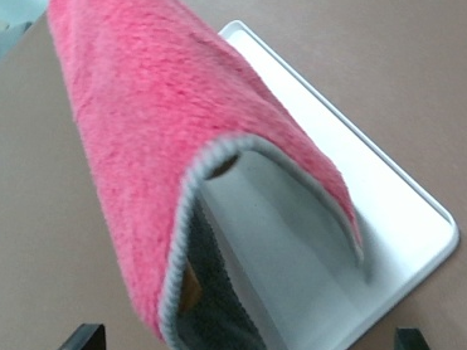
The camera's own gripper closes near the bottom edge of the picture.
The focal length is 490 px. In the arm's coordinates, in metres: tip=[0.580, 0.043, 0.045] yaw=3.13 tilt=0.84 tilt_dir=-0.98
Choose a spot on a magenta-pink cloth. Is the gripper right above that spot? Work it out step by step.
Magenta-pink cloth: at (161, 92)
Where the gripper would land: (251, 336)
Offset right in the picture ≈ 0.028 m (measured parallel to the ground, though from here the point appears left of the landing spot)
Offset up in the picture ≈ 0.040 m
Picture right, in the arm's axes = (cos(yaw), sin(yaw)) = (cos(3.13), sin(3.13)) = (-1.000, 0.012)
Picture up, in the arm's axes = (-sin(yaw), cos(yaw)) = (-0.012, -1.000)
Move = offset right × picture right + offset up × picture up = 0.028 × (-1.000, 0.012) + 0.040 × (-0.012, -1.000) = (-0.028, -0.040) m
Target = tip + move = (0.580, 0.043) + (-0.028, -0.040) = (0.552, 0.003) m
Distance to move = √((-0.028)² + (-0.040)²) = 0.049 m
Lined up (within 0.02 m)? 0.049 ≥ 0.02, so no
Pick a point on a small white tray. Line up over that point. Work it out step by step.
Small white tray: at (307, 296)
Where the gripper would land: (251, 336)
Offset right in the picture ≈ -0.007 m (measured parallel to the ground, though from here the point appears right of the landing spot)
Offset up in the picture ≈ 0.027 m
Picture right, in the arm's axes = (cos(yaw), sin(yaw)) = (cos(3.13), sin(3.13)) = (-1.000, 0.012)
Picture up, in the arm's axes = (-sin(yaw), cos(yaw)) = (-0.012, -1.000)
Move = offset right × picture right + offset up × picture up = -0.007 × (-1.000, 0.012) + 0.027 × (-0.012, -1.000) = (0.007, -0.027) m
Target = tip + move = (0.580, 0.043) + (0.007, -0.027) = (0.587, 0.016) m
Distance to move = √(0.007² + (-0.027)²) = 0.028 m
Lined up before moving (within 0.02 m)? 0.028 ≥ 0.02, so no
